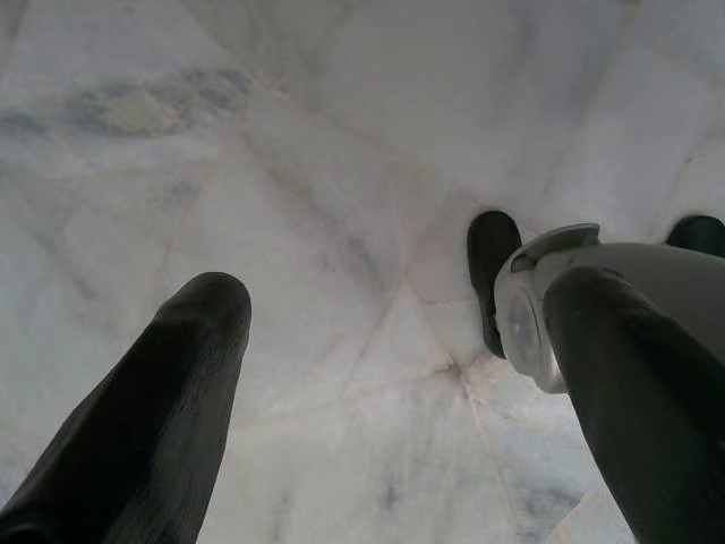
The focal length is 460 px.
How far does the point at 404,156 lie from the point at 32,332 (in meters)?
0.585

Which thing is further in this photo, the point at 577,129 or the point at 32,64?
the point at 32,64

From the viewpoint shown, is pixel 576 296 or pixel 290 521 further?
pixel 290 521

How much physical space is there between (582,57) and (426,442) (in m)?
0.534

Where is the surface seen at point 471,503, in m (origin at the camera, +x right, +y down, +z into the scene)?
(0.146, 0.324, 0.627)

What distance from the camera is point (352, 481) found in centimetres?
63.9

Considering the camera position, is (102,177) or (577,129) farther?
(102,177)

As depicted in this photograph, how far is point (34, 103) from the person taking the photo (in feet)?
2.054

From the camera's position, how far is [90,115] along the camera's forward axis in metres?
0.618

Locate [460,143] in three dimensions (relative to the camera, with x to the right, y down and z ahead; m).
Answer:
(0.119, -0.159, 0.576)

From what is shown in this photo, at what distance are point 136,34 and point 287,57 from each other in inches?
8.17

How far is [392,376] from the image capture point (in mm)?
616

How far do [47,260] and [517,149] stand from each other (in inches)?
25.93

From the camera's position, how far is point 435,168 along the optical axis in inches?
22.89

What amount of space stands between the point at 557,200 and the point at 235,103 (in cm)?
43.4

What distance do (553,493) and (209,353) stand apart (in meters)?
0.674

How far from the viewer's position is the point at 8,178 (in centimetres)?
64.0

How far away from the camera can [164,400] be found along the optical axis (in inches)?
2.43

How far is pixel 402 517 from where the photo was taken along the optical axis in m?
0.637

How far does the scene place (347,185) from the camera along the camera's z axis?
59.1cm

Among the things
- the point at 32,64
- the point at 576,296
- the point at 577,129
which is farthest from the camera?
the point at 32,64

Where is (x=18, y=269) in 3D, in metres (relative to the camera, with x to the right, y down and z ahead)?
(-0.496, 0.000, 0.647)

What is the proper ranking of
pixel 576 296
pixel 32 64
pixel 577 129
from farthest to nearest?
pixel 32 64, pixel 577 129, pixel 576 296
